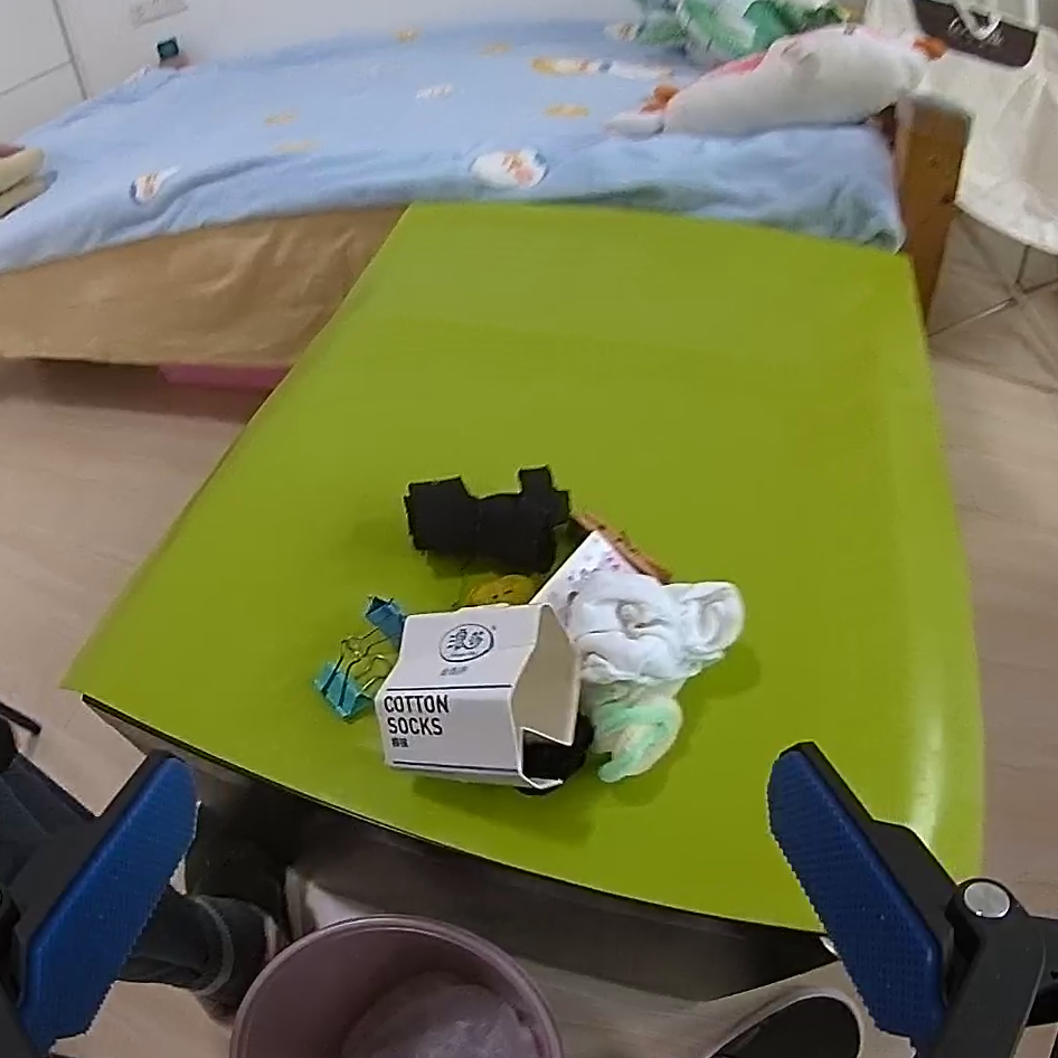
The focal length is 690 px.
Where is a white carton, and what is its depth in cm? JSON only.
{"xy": [479, 706], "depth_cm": 22.5}
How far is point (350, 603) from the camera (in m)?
0.34
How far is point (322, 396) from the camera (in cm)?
45.6
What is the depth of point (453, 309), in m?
0.51
